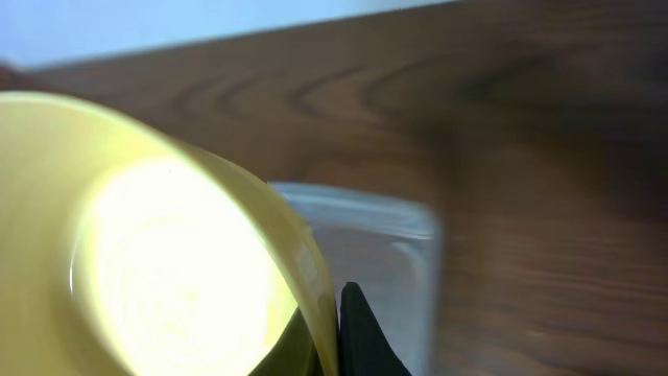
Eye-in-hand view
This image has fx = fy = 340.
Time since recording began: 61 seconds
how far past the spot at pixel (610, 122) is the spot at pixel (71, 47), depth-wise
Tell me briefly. The spot at pixel (71, 47) sits 12.5 inches further back.
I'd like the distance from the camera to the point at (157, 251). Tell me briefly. Depth: 4.6 inches.
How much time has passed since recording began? 61 seconds
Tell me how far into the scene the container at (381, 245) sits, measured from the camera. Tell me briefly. Looks like 12.4 inches.
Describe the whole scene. A pale yellow, round-rimmed object fills the left side, very close to the camera, with dark gripper tips at the bottom edge. Behind it is a greyish, see-through container with a rounded corner, on a brown wood-grained surface. The view is blurry, and a pale bluish area shows beyond the wood at the top left.
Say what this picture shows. A blurry close-up shows a pale yellow, rounded object with an open rim in front of a clear or greyish container on a dark brown wood-grained surface.
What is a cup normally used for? Holding drinks
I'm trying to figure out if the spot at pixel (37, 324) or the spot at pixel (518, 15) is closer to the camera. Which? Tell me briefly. That's the spot at pixel (37, 324).
